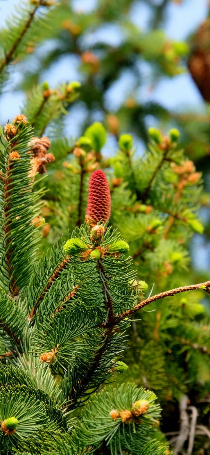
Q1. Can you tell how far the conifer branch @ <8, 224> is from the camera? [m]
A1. 0.577

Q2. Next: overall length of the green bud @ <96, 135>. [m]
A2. 0.032

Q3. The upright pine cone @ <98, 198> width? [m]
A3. 0.017

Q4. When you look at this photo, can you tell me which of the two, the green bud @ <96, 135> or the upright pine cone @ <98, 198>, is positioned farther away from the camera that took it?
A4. green bud

